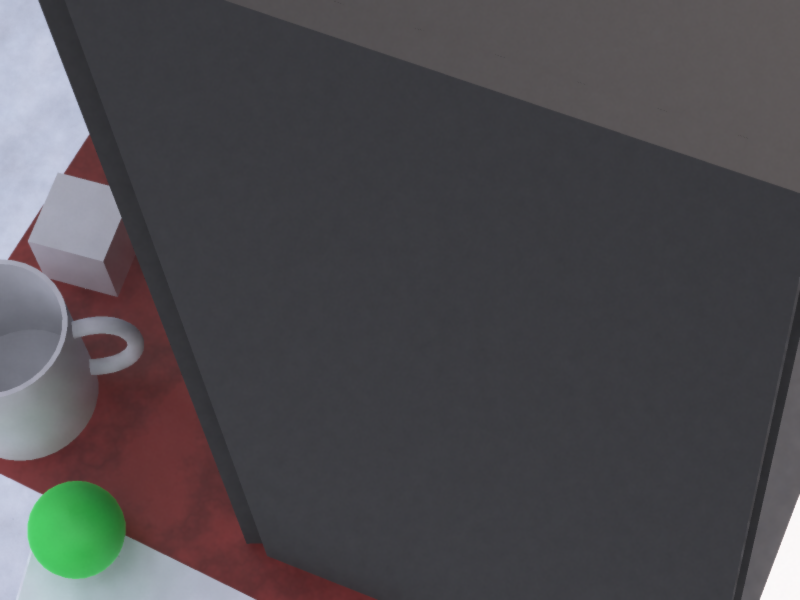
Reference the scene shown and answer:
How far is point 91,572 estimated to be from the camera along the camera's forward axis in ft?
4.26

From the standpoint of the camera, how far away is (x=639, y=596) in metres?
1.11

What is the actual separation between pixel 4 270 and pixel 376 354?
42.0 centimetres

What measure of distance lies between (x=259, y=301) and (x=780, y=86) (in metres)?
0.32

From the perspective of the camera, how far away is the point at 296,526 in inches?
49.07

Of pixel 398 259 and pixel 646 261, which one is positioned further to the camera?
pixel 398 259

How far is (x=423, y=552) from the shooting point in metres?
1.19

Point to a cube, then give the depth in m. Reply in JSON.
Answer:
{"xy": [82, 236], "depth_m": 1.370}

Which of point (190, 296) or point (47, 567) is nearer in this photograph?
point (190, 296)

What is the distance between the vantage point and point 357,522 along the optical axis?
119.2cm

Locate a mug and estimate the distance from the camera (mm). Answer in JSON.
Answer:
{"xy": [67, 376], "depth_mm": 1311}

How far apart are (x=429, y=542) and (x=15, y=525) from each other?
1115mm

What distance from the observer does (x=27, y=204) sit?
236.5cm

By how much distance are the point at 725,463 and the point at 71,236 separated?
575 millimetres

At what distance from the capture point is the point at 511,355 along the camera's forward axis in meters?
0.91

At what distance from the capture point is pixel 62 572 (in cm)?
129.5

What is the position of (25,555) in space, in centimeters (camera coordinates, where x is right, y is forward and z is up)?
(-36.5, 219.6, -24.9)

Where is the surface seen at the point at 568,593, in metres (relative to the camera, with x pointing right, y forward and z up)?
(0.086, 1.149, -0.150)

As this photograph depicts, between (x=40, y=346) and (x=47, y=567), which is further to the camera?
(x=40, y=346)
